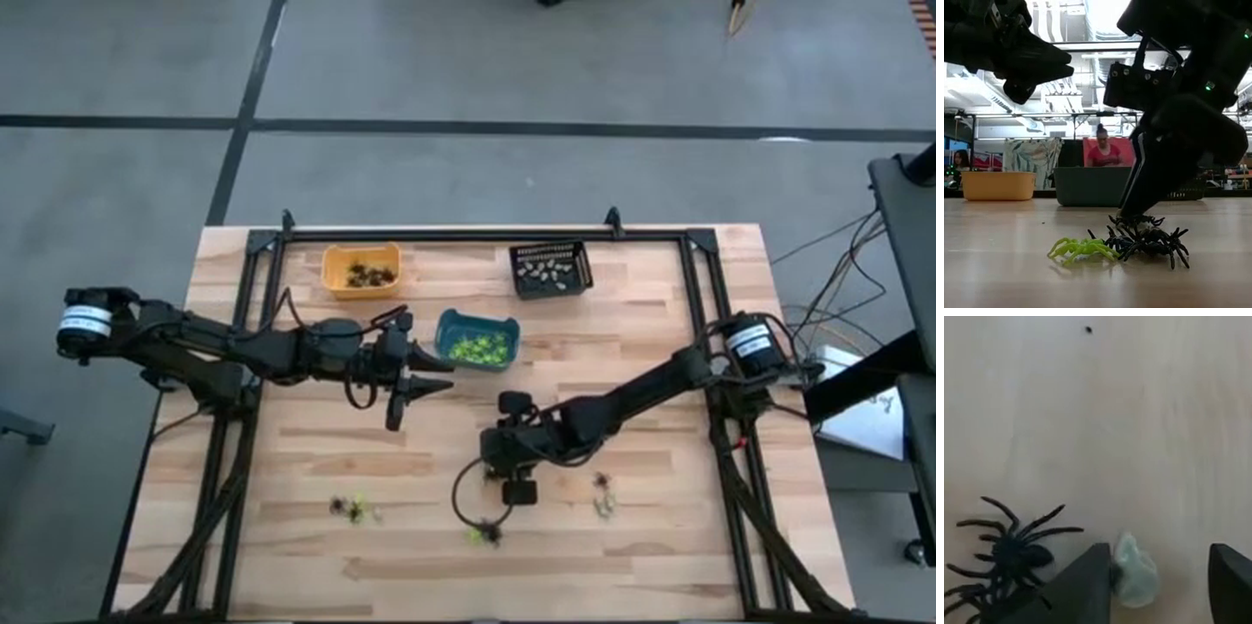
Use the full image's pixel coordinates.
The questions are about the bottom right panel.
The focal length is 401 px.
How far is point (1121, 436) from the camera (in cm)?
12.0
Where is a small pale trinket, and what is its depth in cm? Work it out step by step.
Location: (1136, 572)
Edge pixels: (1136, 539), (1136, 608)
Apparent size = 608 - 539 = 69 px
Real size ≈ 1.9 cm
Depth = focal length × real size / apparent size = 401 × 1.9 / 69 = 11.0 cm
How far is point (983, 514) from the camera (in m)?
0.111
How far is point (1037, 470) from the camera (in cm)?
11.5
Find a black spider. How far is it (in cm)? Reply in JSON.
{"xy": [1004, 562], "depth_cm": 10.8}
